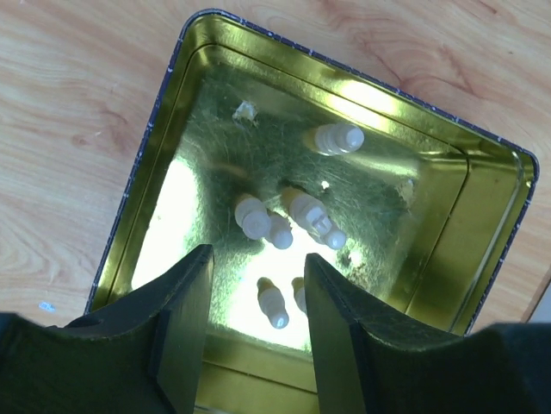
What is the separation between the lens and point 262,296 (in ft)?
0.70

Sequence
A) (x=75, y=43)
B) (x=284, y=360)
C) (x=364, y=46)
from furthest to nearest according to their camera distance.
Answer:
(x=284, y=360) → (x=364, y=46) → (x=75, y=43)

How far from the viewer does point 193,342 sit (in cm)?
10.7

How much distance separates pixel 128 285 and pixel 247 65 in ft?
0.45

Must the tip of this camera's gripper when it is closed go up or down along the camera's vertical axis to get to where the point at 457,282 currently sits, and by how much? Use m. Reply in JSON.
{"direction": "down", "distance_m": 0.020}

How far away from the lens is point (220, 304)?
8.52 inches

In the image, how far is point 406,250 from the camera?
0.23 meters

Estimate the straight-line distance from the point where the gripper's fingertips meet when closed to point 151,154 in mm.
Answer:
71

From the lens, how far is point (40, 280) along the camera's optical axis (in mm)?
198

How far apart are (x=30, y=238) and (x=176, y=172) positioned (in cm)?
8.7

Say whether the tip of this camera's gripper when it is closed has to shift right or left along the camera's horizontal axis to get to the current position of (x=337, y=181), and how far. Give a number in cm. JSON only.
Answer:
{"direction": "right", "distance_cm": 4.2}

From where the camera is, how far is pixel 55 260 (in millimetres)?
197

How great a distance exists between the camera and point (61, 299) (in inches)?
7.93

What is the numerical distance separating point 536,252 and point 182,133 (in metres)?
0.23

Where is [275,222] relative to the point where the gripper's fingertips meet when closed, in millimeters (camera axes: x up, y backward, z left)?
(12, -53, -7)

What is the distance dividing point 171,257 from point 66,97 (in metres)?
0.10

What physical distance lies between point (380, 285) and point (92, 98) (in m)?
0.19

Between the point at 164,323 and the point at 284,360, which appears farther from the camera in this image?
the point at 284,360

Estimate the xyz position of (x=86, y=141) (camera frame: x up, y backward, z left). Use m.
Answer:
(0.035, -0.190, 0.099)

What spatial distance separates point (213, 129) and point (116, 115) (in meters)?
0.05

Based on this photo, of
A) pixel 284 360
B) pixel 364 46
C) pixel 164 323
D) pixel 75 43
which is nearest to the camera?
pixel 164 323

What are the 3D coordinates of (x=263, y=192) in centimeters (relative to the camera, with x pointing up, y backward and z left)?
(0.8, -20.9, 0.7)

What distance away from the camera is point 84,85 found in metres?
0.19

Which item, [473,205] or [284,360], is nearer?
[473,205]

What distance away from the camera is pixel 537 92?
0.22 meters

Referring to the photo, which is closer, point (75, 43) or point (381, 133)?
point (75, 43)

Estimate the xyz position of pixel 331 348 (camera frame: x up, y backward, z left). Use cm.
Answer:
(-3.4, -9.0, -1.3)
